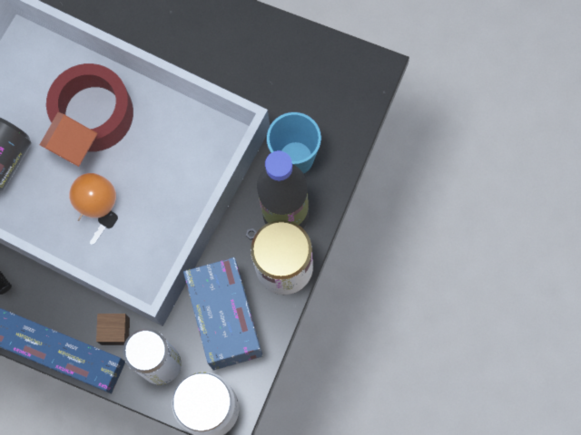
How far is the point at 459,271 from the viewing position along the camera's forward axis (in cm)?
215.2

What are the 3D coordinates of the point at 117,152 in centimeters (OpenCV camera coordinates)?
(-23.1, -8.7, 157.2)

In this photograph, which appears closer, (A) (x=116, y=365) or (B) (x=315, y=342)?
(A) (x=116, y=365)

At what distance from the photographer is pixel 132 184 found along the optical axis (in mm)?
1560

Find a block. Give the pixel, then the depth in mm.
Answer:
[113, 329], 1481 mm

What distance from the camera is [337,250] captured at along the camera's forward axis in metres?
2.17

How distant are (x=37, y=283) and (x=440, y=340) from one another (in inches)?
33.47

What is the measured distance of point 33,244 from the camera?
154.5 cm

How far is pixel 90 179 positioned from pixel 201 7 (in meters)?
0.30

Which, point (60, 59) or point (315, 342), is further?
point (315, 342)

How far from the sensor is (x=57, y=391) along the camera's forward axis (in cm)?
212.1

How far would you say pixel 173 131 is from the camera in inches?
62.07

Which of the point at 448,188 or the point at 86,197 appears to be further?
the point at 448,188

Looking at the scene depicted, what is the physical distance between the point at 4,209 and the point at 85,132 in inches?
6.82

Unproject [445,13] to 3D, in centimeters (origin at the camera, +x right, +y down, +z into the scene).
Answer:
(29.9, -39.5, 227.6)

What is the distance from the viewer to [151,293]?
5.000 ft

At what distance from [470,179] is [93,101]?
2.805 feet

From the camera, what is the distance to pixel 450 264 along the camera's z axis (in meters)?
2.15
